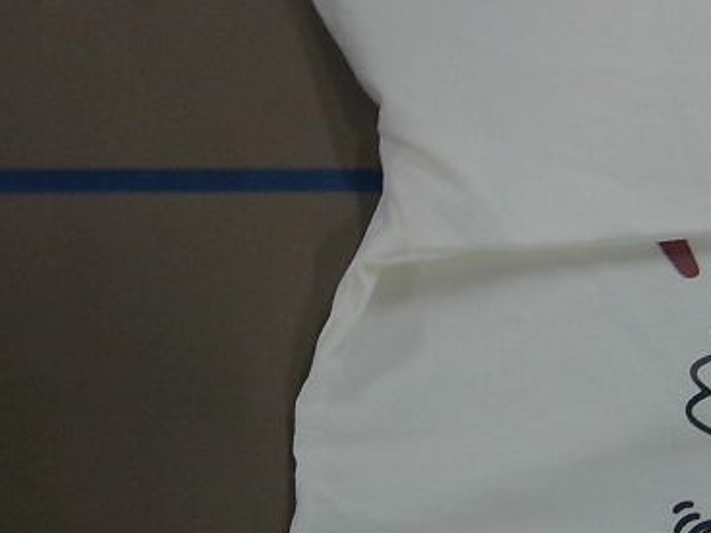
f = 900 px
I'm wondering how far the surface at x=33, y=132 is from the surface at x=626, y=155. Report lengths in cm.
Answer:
Roughly 24.0 centimetres
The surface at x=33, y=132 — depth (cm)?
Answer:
Roughly 36.9 centimetres
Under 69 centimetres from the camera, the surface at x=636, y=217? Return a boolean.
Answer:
True
